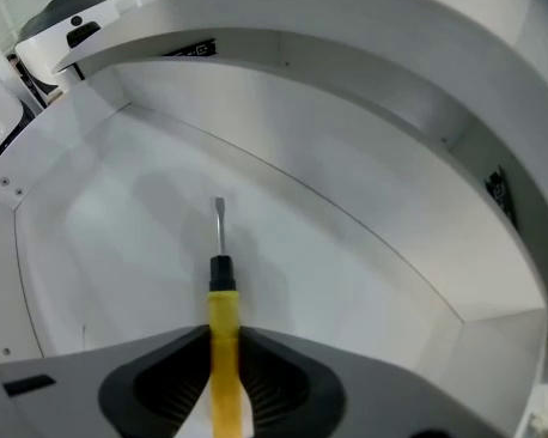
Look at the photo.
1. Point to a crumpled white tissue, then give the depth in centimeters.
This image doesn't seem to have a crumpled white tissue in it.
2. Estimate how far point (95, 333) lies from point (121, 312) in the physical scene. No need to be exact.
3cm
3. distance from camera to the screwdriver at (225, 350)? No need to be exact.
9cm
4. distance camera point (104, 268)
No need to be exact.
10cm
